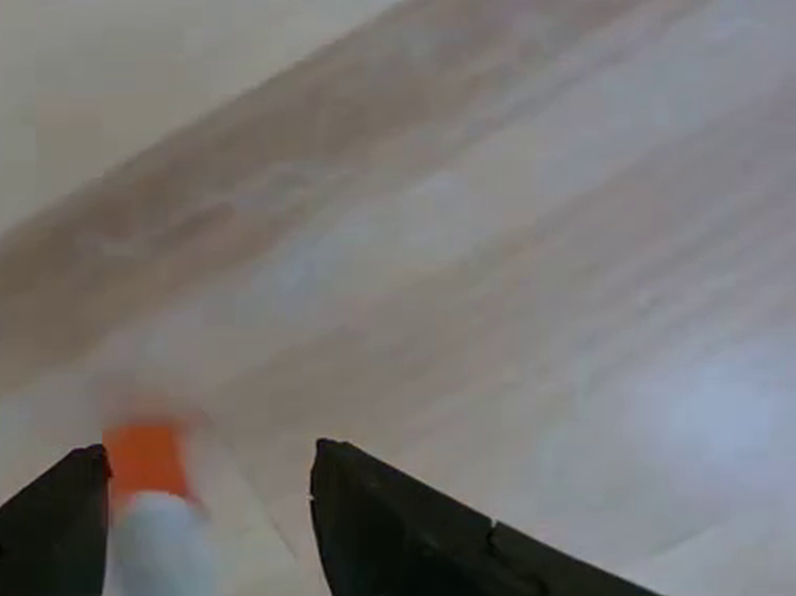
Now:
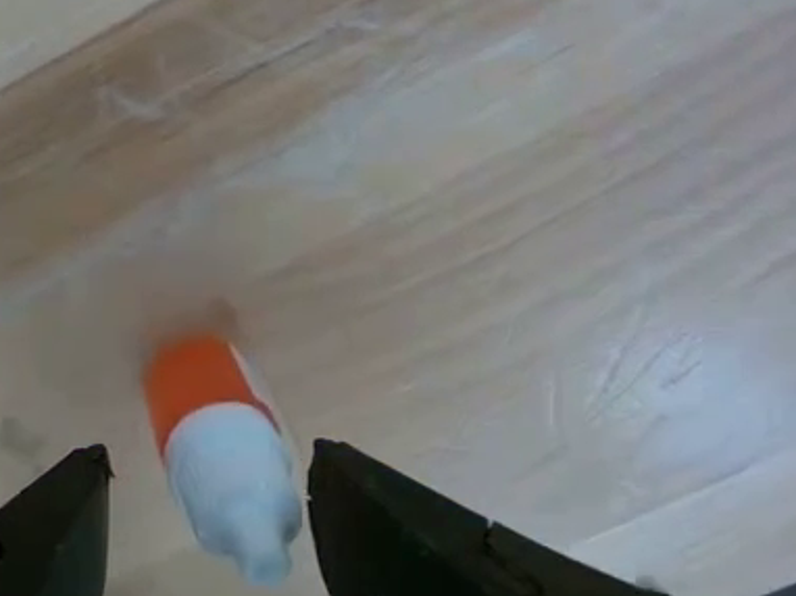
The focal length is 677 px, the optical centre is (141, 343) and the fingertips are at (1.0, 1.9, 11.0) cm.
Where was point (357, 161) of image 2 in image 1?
[309, 280]
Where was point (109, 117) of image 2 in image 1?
[92, 255]
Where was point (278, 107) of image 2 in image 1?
[237, 241]
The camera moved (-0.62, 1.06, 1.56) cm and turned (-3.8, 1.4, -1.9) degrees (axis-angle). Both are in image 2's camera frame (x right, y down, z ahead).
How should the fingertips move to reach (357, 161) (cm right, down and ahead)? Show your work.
Match in image 1: (309, 280)
Lens distortion: small
With the camera's turn undone = (309, 280) rotated by (3.8, -1.4, 1.9) degrees = (296, 240)
Parallax in y = 240 - 161 = 79 px
Pixels from centre = 240 - 343 = -103 px
Depth = (focal length * move down - pixels from centre * move ahead) / parallax = (677 * 1.06 - (-103) * 1.56) / 79 = (717.62 - (-160.68)) / 79 = 878.3 / 79 = 11.1 cm
Right of the camera = (x - centre x) * depth / focal length = (357 - 141) * 11.1 / 677 = 3.5 cm
Down from the camera = (y - centre y) * depth / focal length = (161 - 343) * 11.1 / 677 = -3.0 cm
Offset = (right, down, depth) - fingertips = (3.5, -3.0, 11.1) - (1.0, 1.9, 11.0) = (2.5, -4.9, 0.1) cm
If I closed now, would that point be between the fingertips? no
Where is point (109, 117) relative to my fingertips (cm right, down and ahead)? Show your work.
Match in image 1: (92, 255)
Lens distortion: small
With the camera's turn undone = (92, 255) rotated by (3.8, -1.4, 1.9) degrees = (78, 207)
Parallax in y = 207 - 117 = 90 px
Pixels from centre = 207 - 343 = -136 px
Depth = (focal length * move down - pixels from centre * move ahead) / parallax = (677 * 1.06 - (-136) * 1.56) / 90 = (717.62 - (-212.16)) / 90 = 929.78 / 90 = 10.3 cm
Right of the camera = (x - centre x) * depth / focal length = (109 - 141) * 10.3 / 677 = -0.5 cm
Down from the camera = (y - centre y) * depth / focal length = (117 - 343) * 10.3 / 677 = -3.4 cm
Offset = (right, down, depth) - fingertips = (-0.5, -3.4, 10.3) - (1.0, 1.9, 11.0) = (-1.5, -5.3, -0.7) cm
If I closed now, would that point be between the fingertips? no
